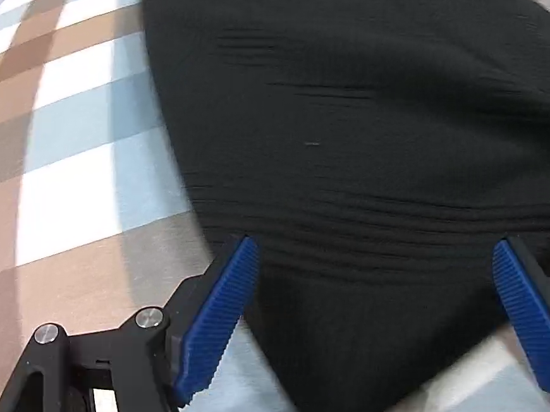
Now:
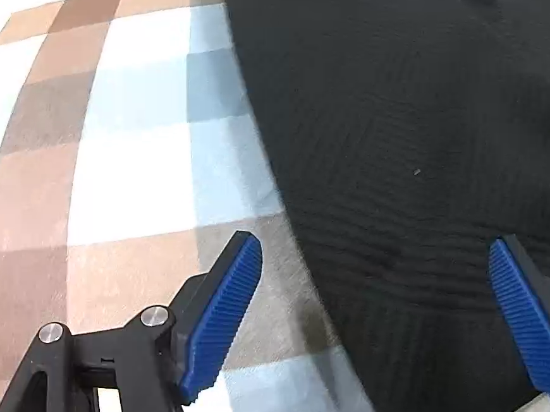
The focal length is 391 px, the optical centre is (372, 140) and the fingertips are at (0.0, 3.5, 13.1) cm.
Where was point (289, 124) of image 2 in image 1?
[204, 128]
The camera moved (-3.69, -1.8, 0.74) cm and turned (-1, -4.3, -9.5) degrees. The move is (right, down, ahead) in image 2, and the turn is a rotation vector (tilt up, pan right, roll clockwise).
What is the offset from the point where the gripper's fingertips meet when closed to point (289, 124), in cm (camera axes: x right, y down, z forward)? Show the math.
In image 1: (204, 128)
Lens distortion: too large to triangulate
Estimated depth ~ 20.0 cm
Right of the camera = (x - centre x) * depth / focal length = (289 - 372) * 20.0 / 391 = -4.2 cm
Down from the camera = (y - centre y) * depth / focal length = (124 - 140) * 20.0 / 391 = -0.8 cm
From the fingertips = (right, down, depth) - fingertips = (-4.2, -0.8, 20.0) - (0.0, 3.5, 13.1) = (-4.2, -4.3, 6.9) cm
Would closing now pinch that exact spot? no
